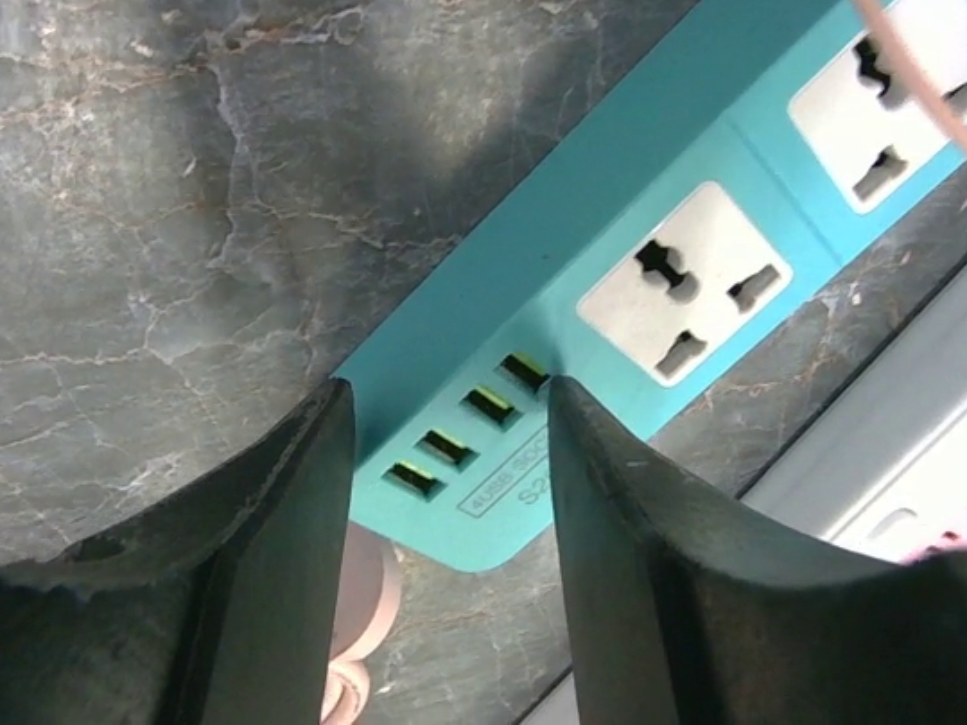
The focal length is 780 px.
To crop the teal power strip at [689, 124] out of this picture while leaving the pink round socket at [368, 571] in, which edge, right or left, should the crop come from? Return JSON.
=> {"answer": "right"}
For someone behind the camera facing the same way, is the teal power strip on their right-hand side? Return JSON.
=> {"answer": "yes"}
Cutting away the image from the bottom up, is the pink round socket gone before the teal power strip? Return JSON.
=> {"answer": "yes"}
